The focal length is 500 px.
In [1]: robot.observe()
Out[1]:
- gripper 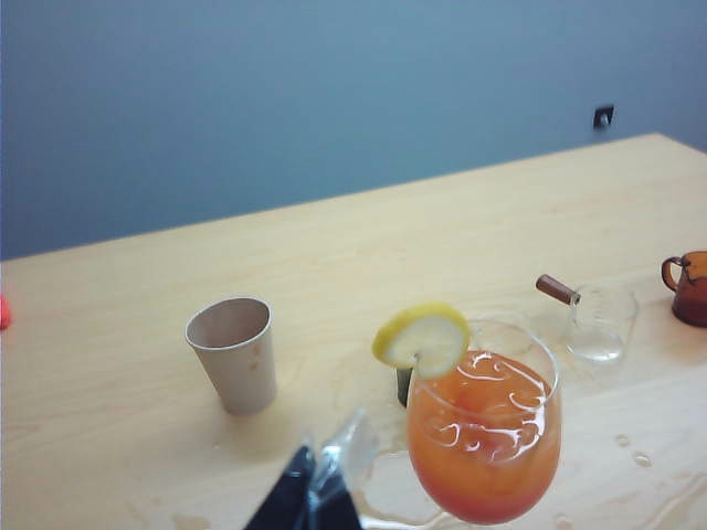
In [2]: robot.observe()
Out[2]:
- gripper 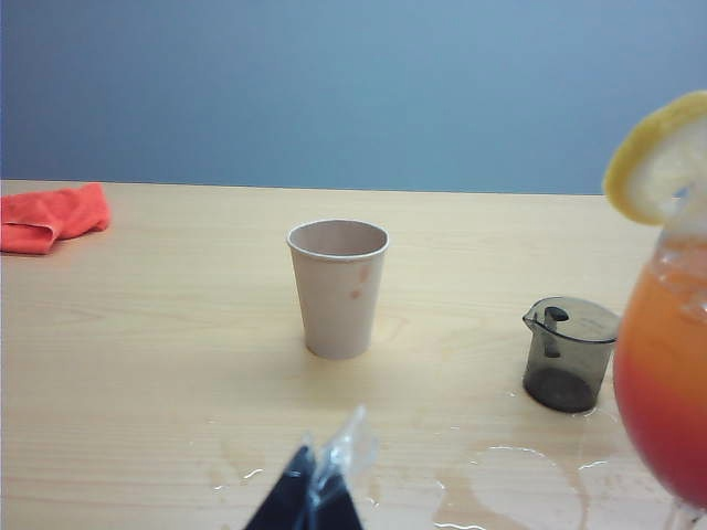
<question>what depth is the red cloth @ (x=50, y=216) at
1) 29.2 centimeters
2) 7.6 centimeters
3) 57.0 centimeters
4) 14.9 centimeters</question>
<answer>3)</answer>
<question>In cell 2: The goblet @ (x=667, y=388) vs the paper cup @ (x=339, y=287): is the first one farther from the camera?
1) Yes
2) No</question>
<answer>2)</answer>
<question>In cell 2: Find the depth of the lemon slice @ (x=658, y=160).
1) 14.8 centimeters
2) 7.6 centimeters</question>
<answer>1)</answer>
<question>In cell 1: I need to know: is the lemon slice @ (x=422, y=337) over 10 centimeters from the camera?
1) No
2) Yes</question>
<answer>2)</answer>
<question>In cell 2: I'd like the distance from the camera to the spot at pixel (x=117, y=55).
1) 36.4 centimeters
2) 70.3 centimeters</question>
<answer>2)</answer>
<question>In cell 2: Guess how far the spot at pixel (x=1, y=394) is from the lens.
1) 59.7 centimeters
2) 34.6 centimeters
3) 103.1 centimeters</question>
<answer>2)</answer>
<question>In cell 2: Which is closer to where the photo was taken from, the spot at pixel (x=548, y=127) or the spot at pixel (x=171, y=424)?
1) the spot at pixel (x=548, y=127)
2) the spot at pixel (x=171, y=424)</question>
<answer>2)</answer>
